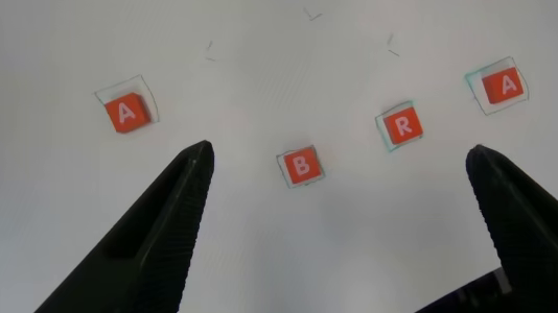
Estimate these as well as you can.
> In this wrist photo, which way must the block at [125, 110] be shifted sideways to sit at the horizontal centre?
right
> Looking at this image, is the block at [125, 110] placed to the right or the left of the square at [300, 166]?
left
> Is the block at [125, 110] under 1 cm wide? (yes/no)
No.
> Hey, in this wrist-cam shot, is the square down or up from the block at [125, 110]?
down
